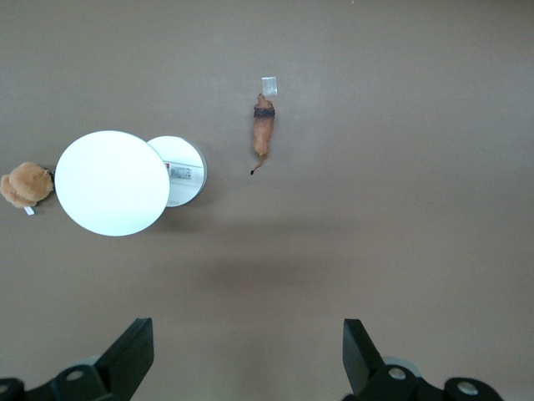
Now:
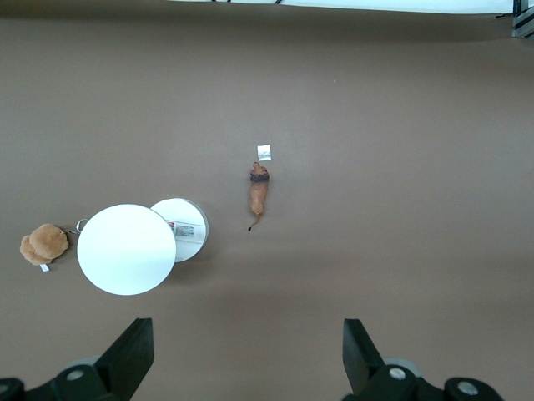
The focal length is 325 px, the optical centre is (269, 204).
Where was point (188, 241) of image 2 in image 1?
[185, 184]
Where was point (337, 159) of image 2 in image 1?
[351, 95]
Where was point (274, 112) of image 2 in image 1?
[282, 38]
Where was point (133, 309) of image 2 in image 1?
[124, 256]
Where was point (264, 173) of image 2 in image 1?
[270, 107]
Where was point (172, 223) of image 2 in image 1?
[167, 164]
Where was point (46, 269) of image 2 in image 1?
[31, 212]
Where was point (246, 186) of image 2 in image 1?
[249, 124]
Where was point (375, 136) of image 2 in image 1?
[395, 70]
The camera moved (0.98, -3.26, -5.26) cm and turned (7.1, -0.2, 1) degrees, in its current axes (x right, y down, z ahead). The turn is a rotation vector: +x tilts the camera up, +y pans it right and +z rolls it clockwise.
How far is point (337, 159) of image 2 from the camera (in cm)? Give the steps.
In image 1: (351, 95)
Lens distortion: small
With the camera's turn undone = (351, 95) rotated by (-7.1, 0.2, -1) degrees = (348, 137)
Shift in y = 137 - 159 = -22 px
Pixels from centre = 137 - 204 = -67 px
Depth = (focal length × move down - pixels from centre × move ahead) / shift = (325 × (-3.26) - (-67) × (-5.26)) / (-22) = (-1059.5 - 352.42) / (-22) = -1411.92 / (-22) = 64.2 cm
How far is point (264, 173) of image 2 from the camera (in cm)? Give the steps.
In image 1: (270, 107)
Lens distortion: small
With the camera's turn undone = (270, 107) rotated by (-7.1, 0.2, -1) degrees = (270, 149)
Shift in y = 149 - 173 = -24 px
Pixels from centre = 149 - 204 = -55 px
Depth = (focal length × move down - pixels from centre × move ahead) / shift = (325 × (-3.26) - (-55) × (-5.26)) / (-24) = (-1059.5 - 289.3) / (-24) = -1348.8 / (-24) = 56.2 cm
